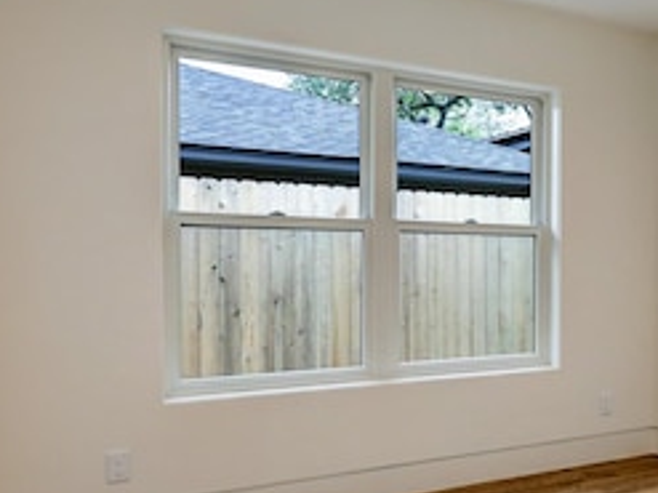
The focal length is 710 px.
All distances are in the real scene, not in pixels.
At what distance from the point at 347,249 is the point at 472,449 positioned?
1.16m

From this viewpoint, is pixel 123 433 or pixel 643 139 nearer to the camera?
pixel 123 433

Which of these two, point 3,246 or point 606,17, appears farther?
point 606,17

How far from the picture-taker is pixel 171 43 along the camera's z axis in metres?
3.28

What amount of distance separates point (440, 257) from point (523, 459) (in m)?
1.13

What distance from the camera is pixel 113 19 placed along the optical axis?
10.2ft

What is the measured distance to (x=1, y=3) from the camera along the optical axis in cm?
301

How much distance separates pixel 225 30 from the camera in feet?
10.5

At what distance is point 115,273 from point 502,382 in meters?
1.79

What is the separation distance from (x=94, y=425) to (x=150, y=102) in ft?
4.13

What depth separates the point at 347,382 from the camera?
134 inches

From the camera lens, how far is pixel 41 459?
298 cm

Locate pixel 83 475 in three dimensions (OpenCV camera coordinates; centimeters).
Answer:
(-86, 87, 302)

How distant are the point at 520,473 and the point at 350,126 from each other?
1.92 m

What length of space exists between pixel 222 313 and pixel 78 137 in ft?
2.86

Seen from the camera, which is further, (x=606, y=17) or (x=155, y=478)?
(x=606, y=17)

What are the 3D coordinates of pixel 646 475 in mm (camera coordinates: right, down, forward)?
(1626, 1195, 3380)

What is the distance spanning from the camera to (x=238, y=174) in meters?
3.36

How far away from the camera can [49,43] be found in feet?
10.0

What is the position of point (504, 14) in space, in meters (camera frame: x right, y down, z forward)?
(0.90, -1.18, 3.57)

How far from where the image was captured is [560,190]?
12.1 feet
